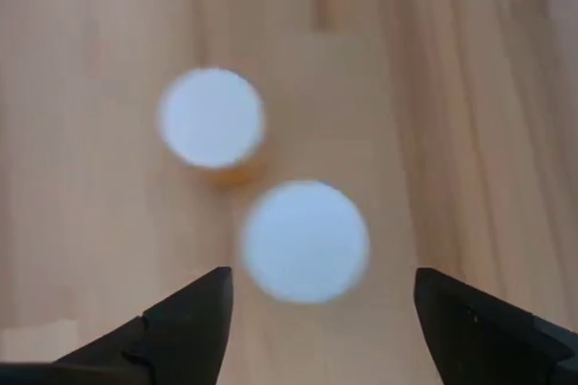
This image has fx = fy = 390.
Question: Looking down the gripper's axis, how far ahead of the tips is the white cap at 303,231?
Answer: 0.031 metres

